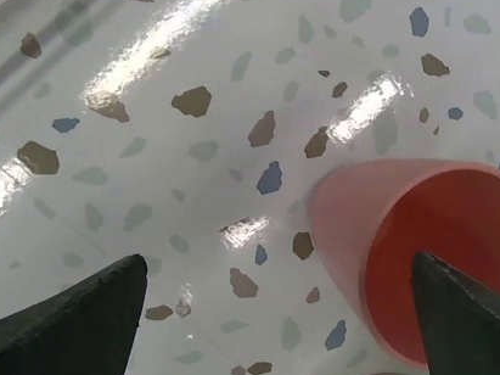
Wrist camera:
**How far should the hand move laterally to line up with the red-pink cup seen at (383, 211)?
1. left: 0.034 m 2. right: 0.034 m**
2

**Along the approach direction, how far must the gripper still advance to reach the red-pink cup seen at (383, 211), in m?**
0.018 m

